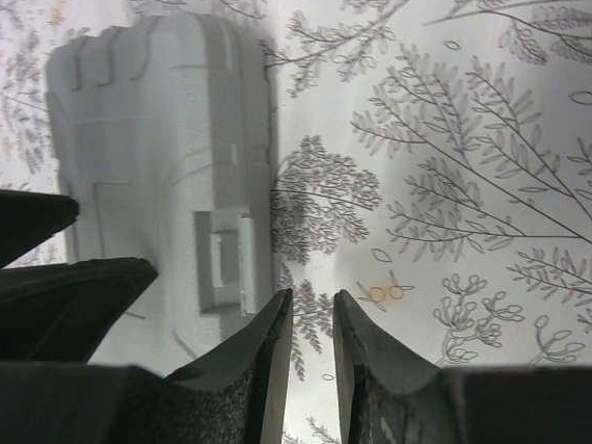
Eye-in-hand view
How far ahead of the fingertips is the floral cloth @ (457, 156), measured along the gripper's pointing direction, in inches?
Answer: Roughly 1.6 in.
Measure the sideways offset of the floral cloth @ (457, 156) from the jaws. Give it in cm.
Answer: 5.4 cm right, more or less.
